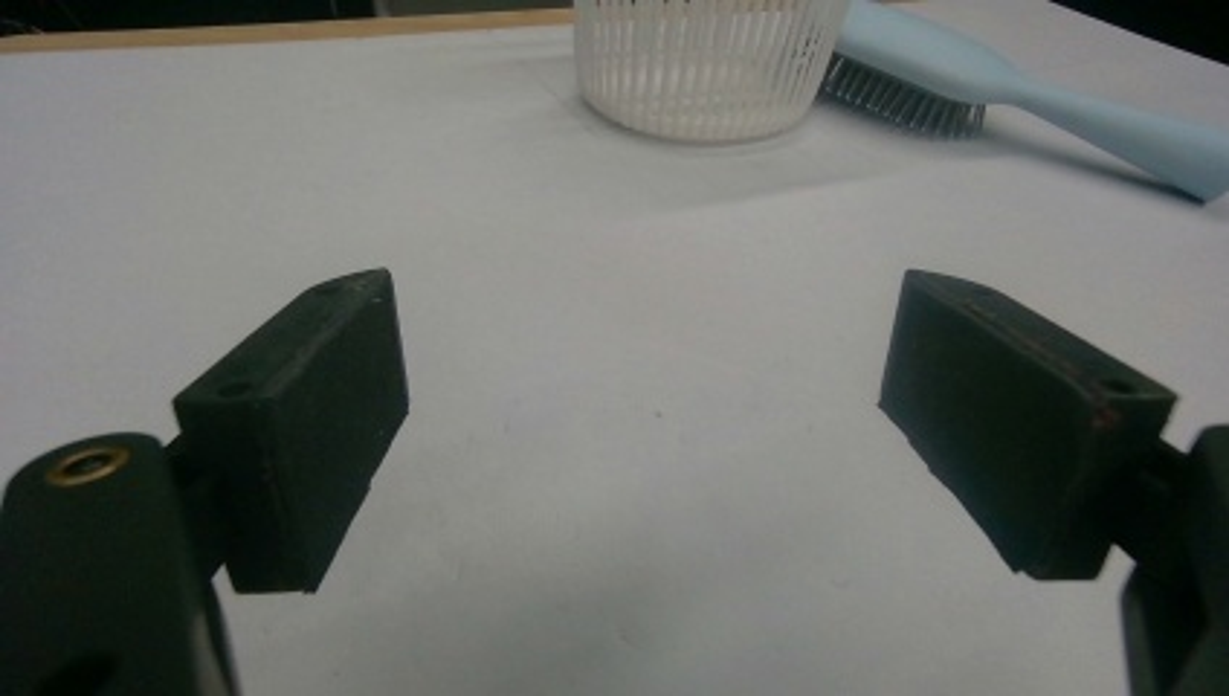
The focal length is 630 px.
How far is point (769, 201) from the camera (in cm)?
27.1
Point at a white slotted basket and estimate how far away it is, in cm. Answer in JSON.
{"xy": [697, 68], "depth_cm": 27.4}
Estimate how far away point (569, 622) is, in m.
0.13
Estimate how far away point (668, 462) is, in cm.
16.4
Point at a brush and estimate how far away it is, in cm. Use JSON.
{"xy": [914, 73], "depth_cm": 31.8}
